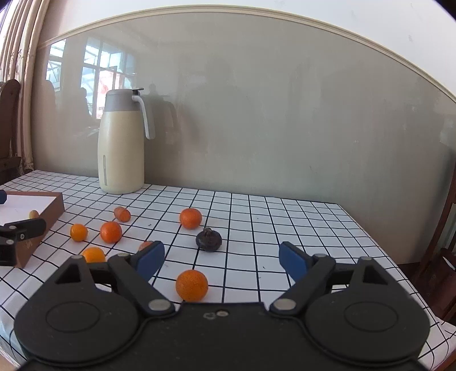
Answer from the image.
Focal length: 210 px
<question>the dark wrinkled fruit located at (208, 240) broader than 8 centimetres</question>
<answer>Nope</answer>
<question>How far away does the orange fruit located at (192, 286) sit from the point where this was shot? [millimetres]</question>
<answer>233 millimetres from the camera.</answer>
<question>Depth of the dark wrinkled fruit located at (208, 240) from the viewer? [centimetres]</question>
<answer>Looks like 34.6 centimetres.</answer>
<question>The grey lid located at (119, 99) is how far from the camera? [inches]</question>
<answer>Estimated at 17.8 inches.</answer>
